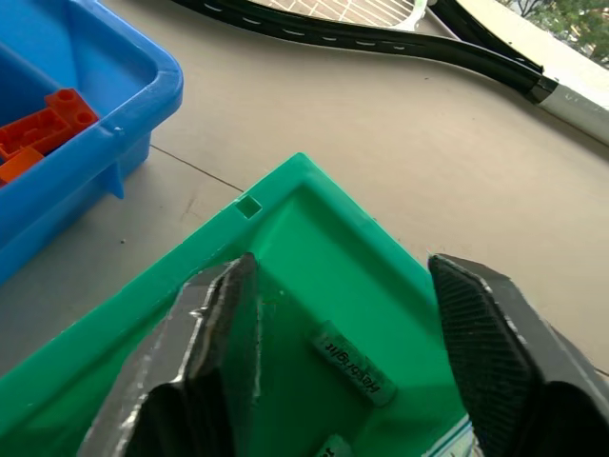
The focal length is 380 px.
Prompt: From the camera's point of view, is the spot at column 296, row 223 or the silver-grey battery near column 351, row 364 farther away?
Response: the silver-grey battery near column 351, row 364

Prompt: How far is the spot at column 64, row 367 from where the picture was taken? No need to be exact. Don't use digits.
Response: nine centimetres

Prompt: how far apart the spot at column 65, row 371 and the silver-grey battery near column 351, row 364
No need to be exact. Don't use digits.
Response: twelve centimetres

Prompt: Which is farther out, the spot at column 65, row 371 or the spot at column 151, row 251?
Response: the spot at column 151, row 251

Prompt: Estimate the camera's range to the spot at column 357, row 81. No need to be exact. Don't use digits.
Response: twenty-nine centimetres

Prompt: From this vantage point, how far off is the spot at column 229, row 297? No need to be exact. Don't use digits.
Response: eight centimetres

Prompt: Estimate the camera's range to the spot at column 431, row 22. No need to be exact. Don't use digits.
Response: thirty-four centimetres

